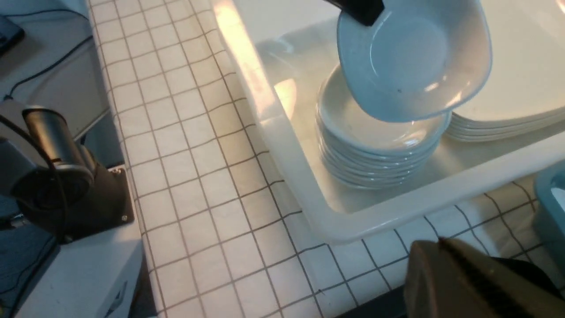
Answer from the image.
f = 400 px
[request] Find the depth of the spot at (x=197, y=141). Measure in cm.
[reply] About 54.7 cm from the camera.
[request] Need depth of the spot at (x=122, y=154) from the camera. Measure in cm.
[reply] Somewhere near 54.8 cm.
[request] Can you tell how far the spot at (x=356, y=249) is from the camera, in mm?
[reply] The camera is 462 mm from the spot at (x=356, y=249).
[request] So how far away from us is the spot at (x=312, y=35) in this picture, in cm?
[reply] It's about 61.8 cm away.
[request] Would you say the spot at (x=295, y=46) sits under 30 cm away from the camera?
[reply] no
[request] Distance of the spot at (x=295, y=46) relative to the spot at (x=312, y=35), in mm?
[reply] Straight line: 31 mm.
